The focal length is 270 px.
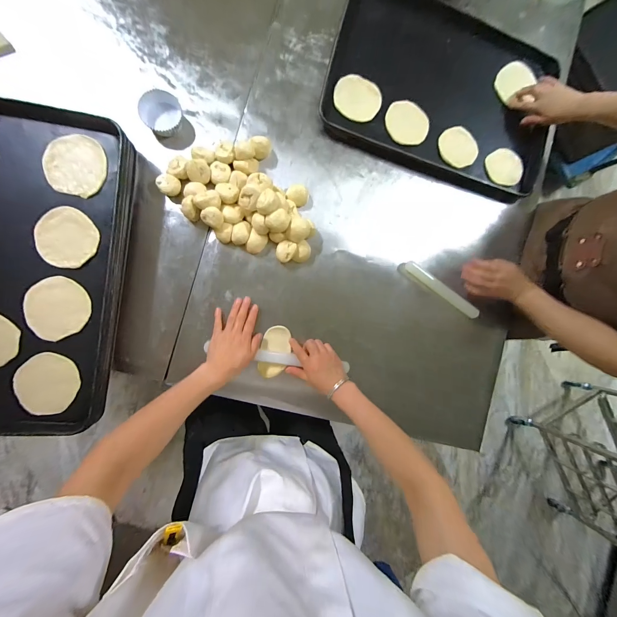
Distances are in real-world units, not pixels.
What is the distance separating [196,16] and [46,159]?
1.476 feet

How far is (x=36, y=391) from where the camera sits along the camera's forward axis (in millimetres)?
486

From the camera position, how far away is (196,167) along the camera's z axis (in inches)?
21.95

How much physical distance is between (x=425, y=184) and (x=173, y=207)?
1.985 ft

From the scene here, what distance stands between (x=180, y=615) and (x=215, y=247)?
54.9 cm

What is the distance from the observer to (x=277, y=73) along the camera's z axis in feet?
2.005

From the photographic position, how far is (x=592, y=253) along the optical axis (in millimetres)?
512

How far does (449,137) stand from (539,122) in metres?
0.239

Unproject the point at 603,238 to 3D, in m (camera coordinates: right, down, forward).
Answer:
(0.553, -0.130, 0.498)

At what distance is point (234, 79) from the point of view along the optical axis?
600 millimetres

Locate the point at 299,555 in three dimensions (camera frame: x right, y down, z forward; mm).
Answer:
(-9, 257, 277)

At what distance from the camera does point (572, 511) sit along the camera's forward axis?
1.505 metres

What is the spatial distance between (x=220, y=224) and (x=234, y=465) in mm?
475

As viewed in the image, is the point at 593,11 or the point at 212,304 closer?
the point at 212,304

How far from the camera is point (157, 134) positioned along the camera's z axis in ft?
1.845

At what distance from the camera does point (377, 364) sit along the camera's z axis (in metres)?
0.633

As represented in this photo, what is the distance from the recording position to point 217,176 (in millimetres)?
573

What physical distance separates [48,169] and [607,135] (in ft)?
7.022

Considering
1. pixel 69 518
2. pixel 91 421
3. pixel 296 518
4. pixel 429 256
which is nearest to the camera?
pixel 69 518

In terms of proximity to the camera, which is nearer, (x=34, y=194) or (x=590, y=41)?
(x=34, y=194)

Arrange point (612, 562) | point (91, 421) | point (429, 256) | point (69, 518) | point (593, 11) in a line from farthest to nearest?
point (612, 562) → point (593, 11) → point (429, 256) → point (91, 421) → point (69, 518)

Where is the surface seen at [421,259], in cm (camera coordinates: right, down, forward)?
(27.9, -12.0, 65.7)

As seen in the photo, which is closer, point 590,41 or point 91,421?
point 91,421
